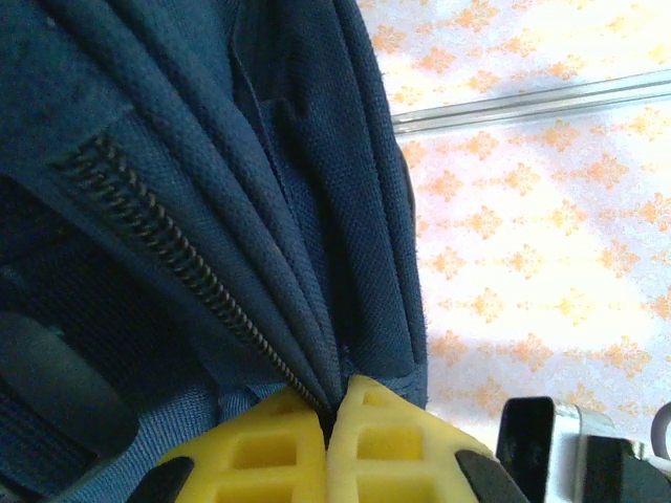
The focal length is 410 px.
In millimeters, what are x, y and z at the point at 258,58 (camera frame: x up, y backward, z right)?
(39, -82, -14)

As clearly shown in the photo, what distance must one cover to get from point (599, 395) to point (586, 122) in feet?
1.399

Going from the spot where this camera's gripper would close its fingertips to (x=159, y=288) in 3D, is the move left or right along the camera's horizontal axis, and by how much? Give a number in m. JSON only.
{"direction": "left", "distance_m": 0.030}

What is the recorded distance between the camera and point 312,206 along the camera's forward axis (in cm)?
8.3

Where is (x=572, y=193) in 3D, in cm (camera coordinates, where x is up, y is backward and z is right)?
(9.4, -65.0, 38.5)

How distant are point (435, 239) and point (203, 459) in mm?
696

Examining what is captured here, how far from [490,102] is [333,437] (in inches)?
30.09

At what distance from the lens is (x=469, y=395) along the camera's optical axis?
0.640 m

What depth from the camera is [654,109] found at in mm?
630

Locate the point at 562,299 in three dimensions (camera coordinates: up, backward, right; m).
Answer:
(-0.071, -0.620, 0.352)

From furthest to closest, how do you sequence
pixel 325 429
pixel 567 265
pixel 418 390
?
pixel 567 265 > pixel 418 390 > pixel 325 429

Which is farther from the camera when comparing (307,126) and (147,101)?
(307,126)

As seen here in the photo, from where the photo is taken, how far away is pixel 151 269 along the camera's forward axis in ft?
0.205

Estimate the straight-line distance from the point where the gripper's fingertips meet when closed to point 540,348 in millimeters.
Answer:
620

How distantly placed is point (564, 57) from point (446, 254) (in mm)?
345

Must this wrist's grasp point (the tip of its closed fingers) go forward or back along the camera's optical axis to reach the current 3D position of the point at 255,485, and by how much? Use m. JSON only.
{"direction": "back", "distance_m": 0.034}

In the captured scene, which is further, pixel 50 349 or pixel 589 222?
pixel 589 222

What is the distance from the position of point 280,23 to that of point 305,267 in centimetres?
4.9

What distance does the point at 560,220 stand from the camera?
0.648 m

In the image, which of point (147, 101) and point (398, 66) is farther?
point (398, 66)

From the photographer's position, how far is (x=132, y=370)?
0.274 feet

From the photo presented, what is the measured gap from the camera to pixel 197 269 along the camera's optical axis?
0.197ft

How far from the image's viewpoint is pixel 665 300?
0.568 meters

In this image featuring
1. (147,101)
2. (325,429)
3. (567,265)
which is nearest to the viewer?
(147,101)

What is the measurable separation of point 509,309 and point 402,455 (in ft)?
2.092

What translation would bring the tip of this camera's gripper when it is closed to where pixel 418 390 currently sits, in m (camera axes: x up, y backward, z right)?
(0.002, -0.003, 0.020)

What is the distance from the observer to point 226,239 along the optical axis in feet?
0.201
